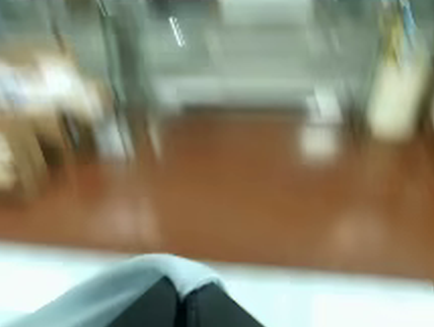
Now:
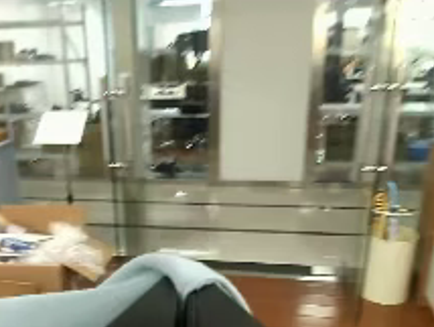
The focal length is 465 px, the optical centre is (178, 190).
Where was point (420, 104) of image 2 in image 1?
out of view
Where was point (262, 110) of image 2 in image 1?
out of view
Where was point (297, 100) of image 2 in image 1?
out of view
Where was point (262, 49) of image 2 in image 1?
out of view
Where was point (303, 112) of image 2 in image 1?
out of view
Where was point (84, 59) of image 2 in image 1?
out of view
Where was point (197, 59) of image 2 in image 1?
out of view
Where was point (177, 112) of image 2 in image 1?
out of view
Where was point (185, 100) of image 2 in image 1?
out of view
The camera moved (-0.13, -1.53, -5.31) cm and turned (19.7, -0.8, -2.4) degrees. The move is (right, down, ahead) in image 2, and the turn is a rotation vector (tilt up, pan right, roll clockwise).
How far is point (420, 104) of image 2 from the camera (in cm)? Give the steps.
In image 1: out of view, so can't triangulate
Depth by eye ≈ 157.0 cm
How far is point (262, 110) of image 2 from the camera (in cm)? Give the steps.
In image 1: out of view, so can't triangulate
Depth by eye ≈ 193.1 cm
